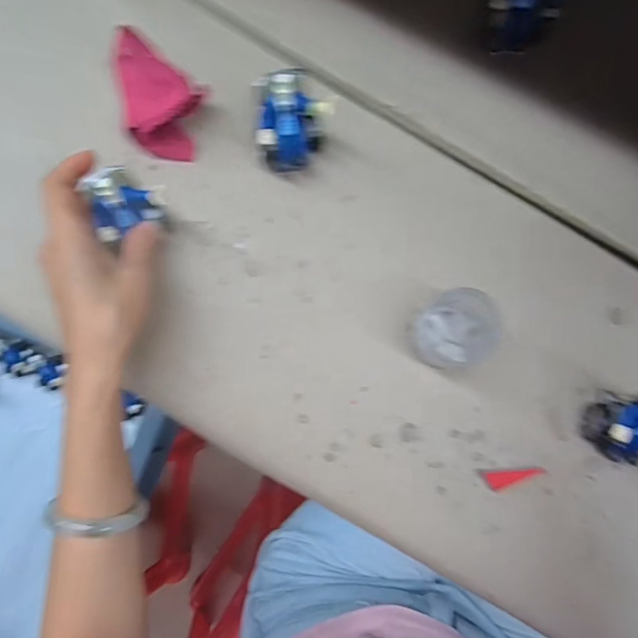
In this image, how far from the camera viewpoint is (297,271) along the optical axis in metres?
0.366

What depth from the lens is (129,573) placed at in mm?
289

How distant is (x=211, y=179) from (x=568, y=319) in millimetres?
292

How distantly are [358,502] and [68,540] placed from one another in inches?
7.89

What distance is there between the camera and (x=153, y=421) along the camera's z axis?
0.446 meters

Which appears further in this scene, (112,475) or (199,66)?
(199,66)

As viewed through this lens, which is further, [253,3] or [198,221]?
[253,3]

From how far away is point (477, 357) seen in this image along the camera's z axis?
354 millimetres

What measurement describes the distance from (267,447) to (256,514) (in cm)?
58.8

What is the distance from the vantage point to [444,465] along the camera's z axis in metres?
0.342

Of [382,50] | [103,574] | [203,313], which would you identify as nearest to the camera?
[103,574]

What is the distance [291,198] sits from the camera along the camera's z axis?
37.9 cm

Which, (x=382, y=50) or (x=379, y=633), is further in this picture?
(x=382, y=50)

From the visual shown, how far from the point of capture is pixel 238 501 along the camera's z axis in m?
1.024

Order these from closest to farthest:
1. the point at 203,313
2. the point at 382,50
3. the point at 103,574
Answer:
the point at 103,574
the point at 203,313
the point at 382,50

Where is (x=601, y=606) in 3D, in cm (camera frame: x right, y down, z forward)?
(19.9, 20.3, 32.7)

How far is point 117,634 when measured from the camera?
0.278 metres

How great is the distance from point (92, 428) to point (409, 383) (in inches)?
8.82

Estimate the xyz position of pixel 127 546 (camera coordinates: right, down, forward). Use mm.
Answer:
(-129, 153, 288)

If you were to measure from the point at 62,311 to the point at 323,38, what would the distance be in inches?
11.49

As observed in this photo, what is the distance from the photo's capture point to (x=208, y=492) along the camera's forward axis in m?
1.008

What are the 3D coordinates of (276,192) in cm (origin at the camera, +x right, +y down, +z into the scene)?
(-3.5, -9.8, 38.0)

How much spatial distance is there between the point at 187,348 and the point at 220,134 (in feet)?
0.570
